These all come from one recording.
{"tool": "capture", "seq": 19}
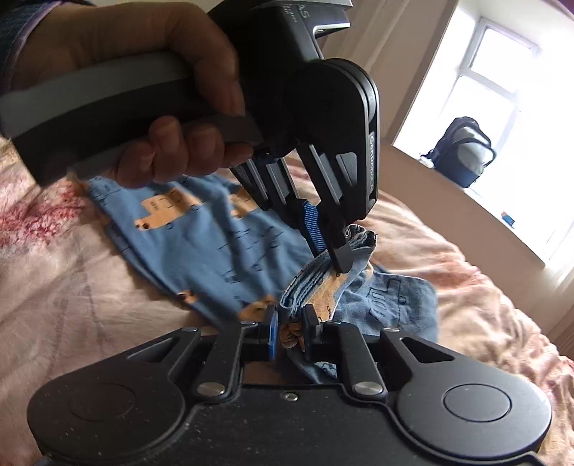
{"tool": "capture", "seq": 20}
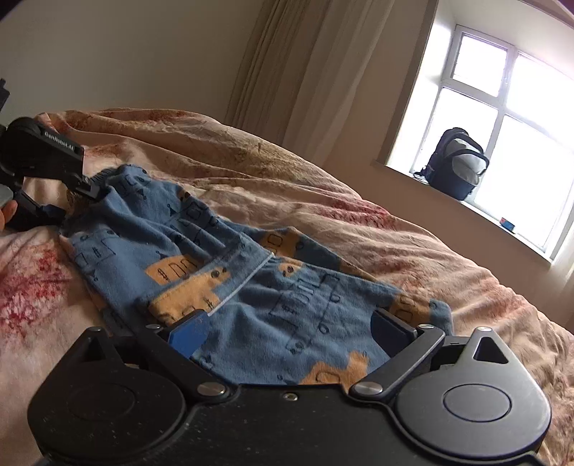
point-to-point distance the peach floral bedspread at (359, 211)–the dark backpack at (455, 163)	134 cm
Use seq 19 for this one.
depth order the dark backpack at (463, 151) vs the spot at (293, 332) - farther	The dark backpack at (463, 151)
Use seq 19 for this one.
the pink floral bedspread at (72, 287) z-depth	16 cm
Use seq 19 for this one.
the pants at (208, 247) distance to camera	25 cm
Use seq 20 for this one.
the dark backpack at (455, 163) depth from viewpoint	132 cm
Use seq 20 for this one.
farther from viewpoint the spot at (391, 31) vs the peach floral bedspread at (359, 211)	The spot at (391, 31)
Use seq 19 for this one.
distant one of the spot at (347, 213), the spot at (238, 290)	The spot at (238, 290)
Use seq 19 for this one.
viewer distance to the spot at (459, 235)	136 cm
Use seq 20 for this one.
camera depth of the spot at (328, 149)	167 cm
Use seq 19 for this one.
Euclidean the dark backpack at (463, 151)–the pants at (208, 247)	162 cm
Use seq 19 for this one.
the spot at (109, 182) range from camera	25 cm
